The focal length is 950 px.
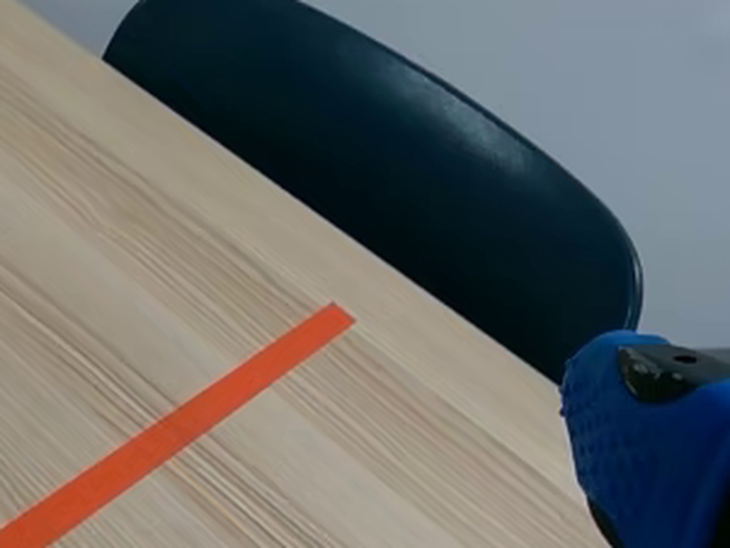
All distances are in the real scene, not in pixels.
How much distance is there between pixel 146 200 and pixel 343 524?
252 mm

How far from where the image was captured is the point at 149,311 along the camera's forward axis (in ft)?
1.706

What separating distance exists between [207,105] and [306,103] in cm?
7.5

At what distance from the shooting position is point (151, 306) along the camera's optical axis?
52.4cm

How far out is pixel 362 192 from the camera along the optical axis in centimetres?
66.1

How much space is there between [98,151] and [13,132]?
0.056m

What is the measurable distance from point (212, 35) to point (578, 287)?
1.036 ft

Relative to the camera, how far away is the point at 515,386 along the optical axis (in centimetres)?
57.2

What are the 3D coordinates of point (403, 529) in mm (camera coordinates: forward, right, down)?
(465, 19, 126)

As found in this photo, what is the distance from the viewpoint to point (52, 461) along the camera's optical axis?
1.402 feet

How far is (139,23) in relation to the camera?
0.705 m

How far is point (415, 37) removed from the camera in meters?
1.120

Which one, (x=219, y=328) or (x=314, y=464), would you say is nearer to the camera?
(x=314, y=464)

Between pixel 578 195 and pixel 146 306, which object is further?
pixel 578 195

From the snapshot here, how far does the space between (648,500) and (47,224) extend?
19.58 inches

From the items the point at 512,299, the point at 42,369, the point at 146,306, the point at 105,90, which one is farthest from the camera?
the point at 105,90

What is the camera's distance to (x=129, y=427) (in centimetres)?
45.7

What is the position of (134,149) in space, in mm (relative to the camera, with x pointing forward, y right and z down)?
(629, -154, -83)

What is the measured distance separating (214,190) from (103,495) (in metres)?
0.255

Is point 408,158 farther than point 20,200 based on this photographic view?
Yes

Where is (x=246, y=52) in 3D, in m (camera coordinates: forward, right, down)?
(0.689, -0.086, -0.159)

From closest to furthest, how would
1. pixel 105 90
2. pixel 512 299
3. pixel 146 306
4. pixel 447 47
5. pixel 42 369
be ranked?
pixel 42 369
pixel 146 306
pixel 512 299
pixel 105 90
pixel 447 47

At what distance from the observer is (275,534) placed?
1.435 feet
